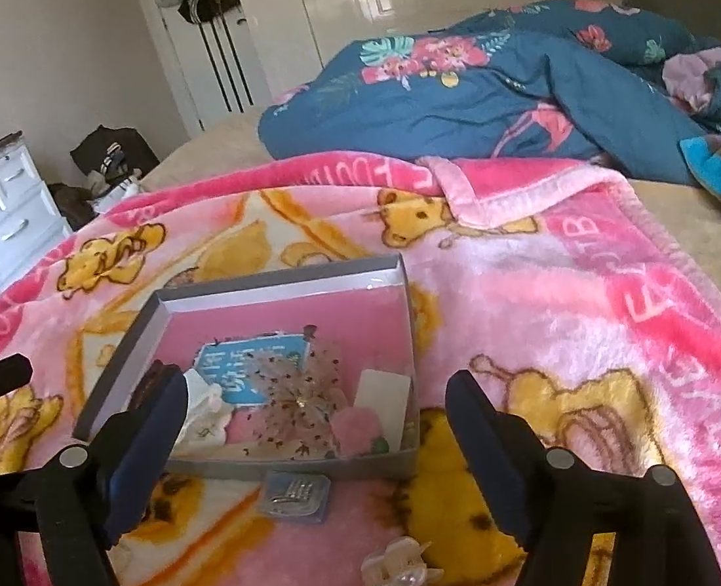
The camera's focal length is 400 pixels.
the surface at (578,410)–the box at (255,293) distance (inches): 13.8
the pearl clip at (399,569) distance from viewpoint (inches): 7.3
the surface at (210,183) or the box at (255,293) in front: box at (255,293)
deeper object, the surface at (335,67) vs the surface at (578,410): surface at (335,67)
